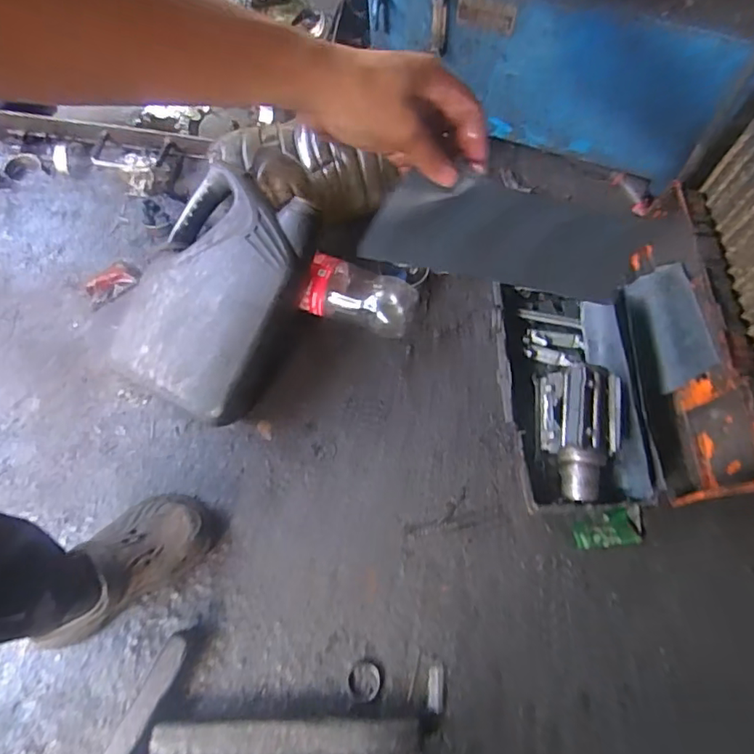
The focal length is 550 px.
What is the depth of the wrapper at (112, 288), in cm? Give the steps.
Edges: (90, 299), (139, 269)
Actual span ~ 9.7 cm
Apparent span = sqrt((139 - 90)**2 + (299 - 269)**2) = 57 px
Distance from the camera = focal length * actual span / apparent span = 550 * 9.7 / 57 = 93.6 cm
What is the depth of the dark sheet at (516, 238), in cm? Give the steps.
Edges: (370, 222), (632, 273)
Actual span ~ 23.4 cm
Apparent span = sqrt((632 - 370)**2 + (273 - 222)**2) = 267 px
Distance from the camera = focal length * actual span / apparent span = 550 * 23.4 / 267 = 48.2 cm
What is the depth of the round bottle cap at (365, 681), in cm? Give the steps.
Edges: (365, 659), (365, 703)
Actual span ~ 5.7 cm
Apparent span = 703 - 659 = 44 px
Distance from the camera = focal length * actual span / apparent span = 550 * 5.7 / 44 = 71.2 cm
